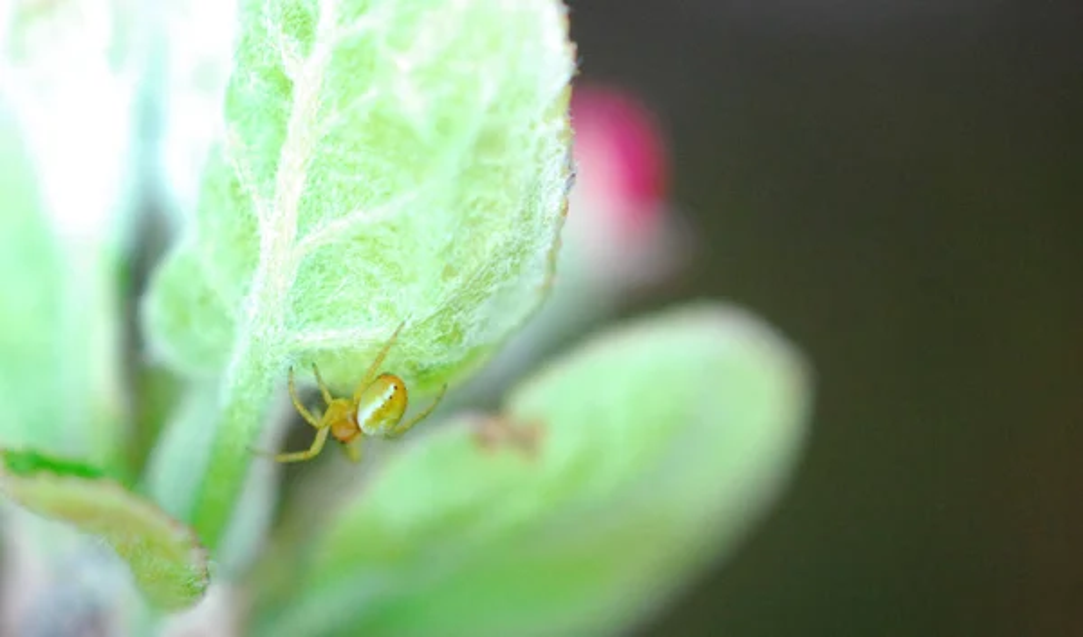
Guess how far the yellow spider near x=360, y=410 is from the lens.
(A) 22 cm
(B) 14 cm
B
